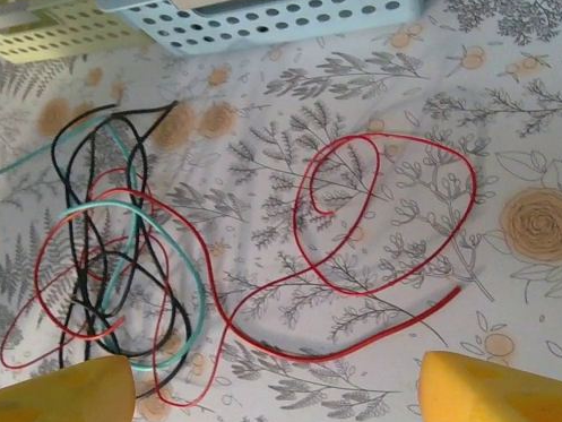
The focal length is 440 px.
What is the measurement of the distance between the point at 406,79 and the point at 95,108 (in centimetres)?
26.0

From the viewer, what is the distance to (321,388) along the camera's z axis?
9.84 inches

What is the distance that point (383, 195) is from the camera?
0.26m

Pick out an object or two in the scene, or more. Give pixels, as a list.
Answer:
- loose red cable [392,136]

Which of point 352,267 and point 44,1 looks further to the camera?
point 44,1

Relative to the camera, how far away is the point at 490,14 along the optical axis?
0.869 feet

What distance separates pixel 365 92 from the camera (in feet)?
0.94

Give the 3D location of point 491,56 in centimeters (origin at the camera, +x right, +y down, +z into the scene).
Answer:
(12.3, -9.1, 25.8)

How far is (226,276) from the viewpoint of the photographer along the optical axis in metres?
0.29

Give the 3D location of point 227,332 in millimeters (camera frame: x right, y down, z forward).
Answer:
(-34, 77, 282)

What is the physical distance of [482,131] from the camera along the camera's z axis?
25.0 cm

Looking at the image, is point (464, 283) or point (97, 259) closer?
point (464, 283)

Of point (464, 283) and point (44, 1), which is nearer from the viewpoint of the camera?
point (464, 283)

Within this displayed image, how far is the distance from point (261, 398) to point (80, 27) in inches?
12.62

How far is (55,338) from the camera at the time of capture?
33.9 centimetres

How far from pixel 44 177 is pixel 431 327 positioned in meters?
0.35

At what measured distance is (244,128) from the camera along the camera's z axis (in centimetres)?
31.7

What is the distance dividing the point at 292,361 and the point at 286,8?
0.710 ft
